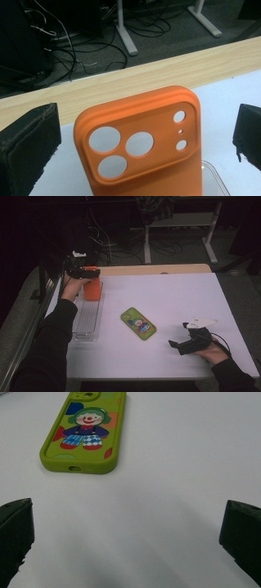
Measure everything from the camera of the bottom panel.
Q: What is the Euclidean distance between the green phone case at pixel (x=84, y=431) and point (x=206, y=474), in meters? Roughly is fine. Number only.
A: 0.13
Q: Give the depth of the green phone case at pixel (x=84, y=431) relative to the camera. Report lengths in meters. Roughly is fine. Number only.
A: 0.20
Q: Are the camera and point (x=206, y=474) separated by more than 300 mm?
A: No.
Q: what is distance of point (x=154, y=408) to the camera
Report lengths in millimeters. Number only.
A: 246
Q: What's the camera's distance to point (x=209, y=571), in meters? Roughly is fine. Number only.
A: 0.13
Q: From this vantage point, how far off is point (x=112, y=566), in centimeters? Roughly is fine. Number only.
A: 13
